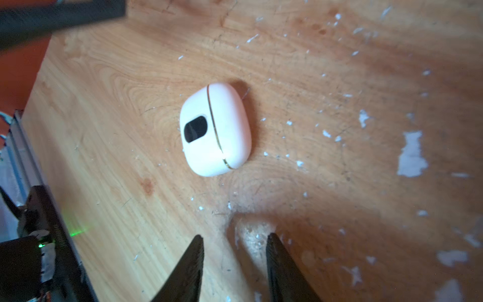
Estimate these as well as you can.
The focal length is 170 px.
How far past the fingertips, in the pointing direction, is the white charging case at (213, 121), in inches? 1.3 inches
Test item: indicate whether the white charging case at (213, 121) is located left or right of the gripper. left
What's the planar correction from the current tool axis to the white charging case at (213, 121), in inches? 0.4 inches to the left, 2.2 inches up
